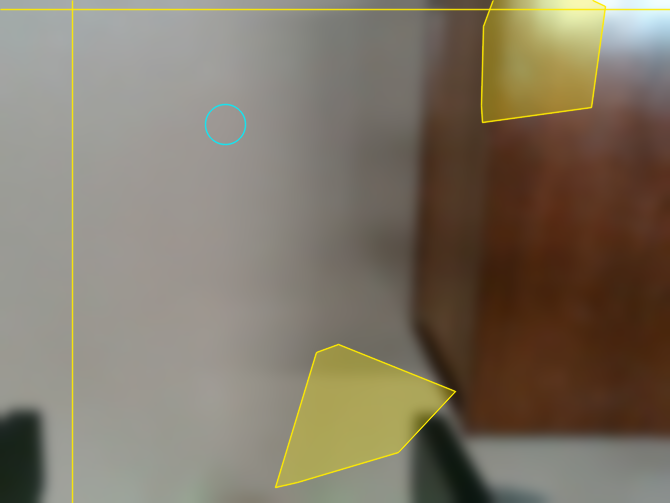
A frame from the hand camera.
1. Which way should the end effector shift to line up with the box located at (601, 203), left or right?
Right, as far as I can tell.
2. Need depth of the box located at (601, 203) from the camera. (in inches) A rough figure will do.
It's 17in away.
